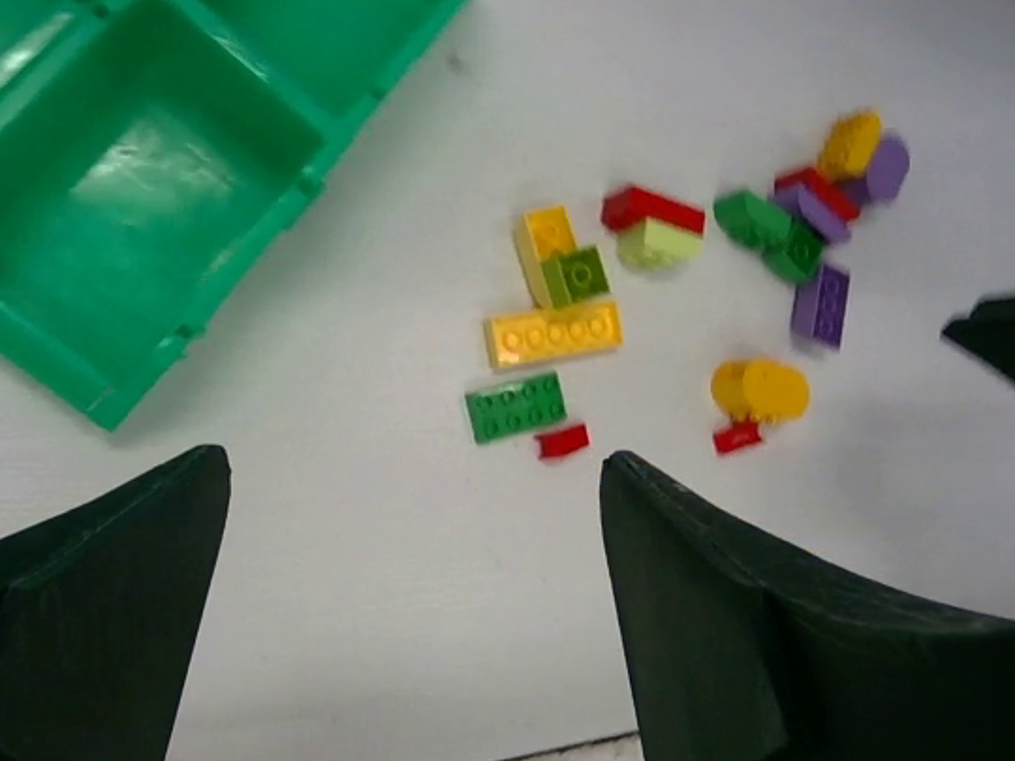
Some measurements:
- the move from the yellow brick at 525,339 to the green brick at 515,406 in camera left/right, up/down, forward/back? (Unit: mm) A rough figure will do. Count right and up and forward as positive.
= (-6, -42, -3)
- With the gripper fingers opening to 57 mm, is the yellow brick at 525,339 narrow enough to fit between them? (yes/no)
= yes
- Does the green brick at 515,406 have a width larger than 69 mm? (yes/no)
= no
